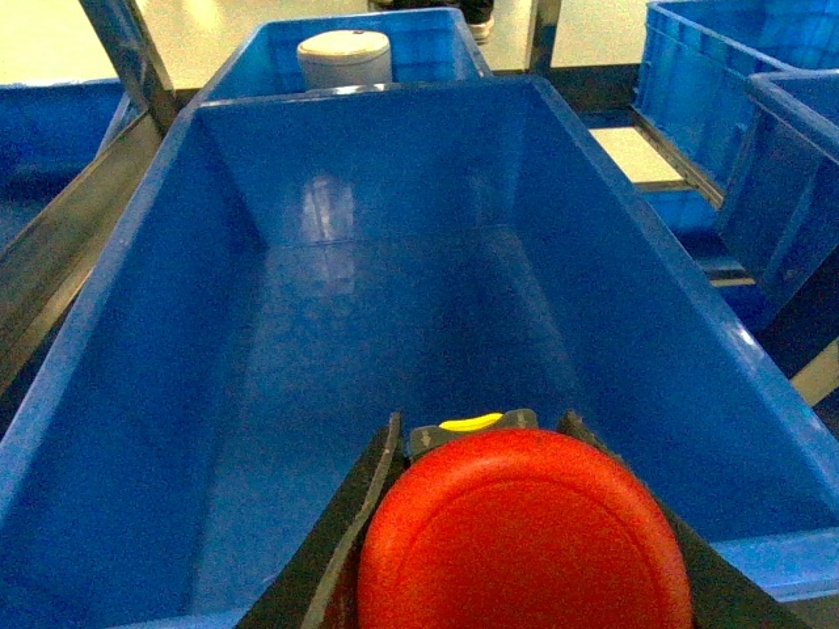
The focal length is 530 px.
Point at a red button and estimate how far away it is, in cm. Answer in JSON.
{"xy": [525, 537], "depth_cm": 6.2}
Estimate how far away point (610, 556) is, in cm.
6.5
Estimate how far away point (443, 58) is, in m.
0.876
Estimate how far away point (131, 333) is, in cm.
32.8
